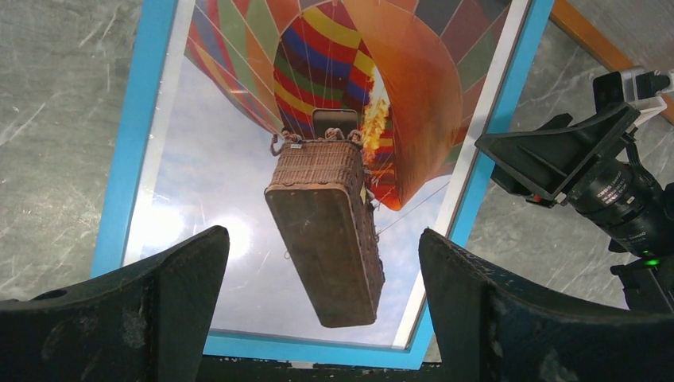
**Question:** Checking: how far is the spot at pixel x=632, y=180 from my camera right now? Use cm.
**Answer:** approximately 30.3 cm

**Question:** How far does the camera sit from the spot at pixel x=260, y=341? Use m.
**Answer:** approximately 0.358 m

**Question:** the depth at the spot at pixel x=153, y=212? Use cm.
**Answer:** approximately 28.7 cm

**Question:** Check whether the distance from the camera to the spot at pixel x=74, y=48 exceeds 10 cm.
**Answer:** yes

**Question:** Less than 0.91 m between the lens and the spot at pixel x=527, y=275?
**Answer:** yes

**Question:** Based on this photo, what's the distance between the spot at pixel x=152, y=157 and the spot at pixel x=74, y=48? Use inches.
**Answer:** approximately 3.6 in

